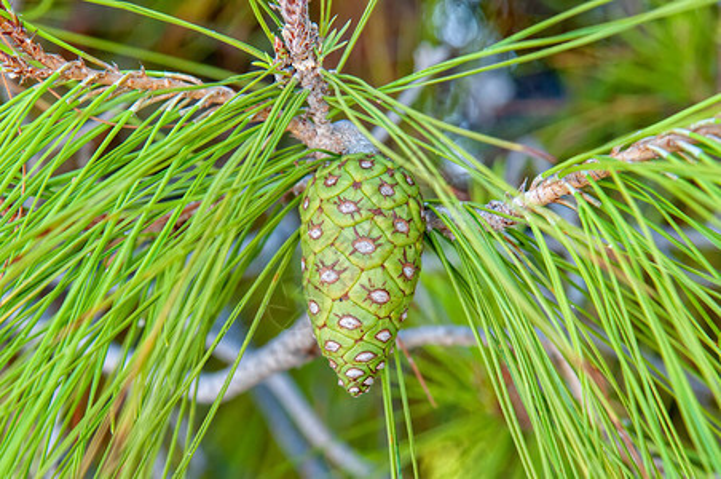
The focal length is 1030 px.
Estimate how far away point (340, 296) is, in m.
0.34
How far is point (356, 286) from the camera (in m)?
0.34
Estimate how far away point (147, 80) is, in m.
0.34
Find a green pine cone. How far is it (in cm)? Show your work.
Location: (361, 262)
Edges: (354, 393), (364, 154)
Size in the image = √((364 − 354)² + (393 − 154)²) = 239 px
Actual size ≈ 7.9 cm
Depth = focal length × actual size ÷ size in the image = 1030 × 7.9 ÷ 239 = 34.0 cm
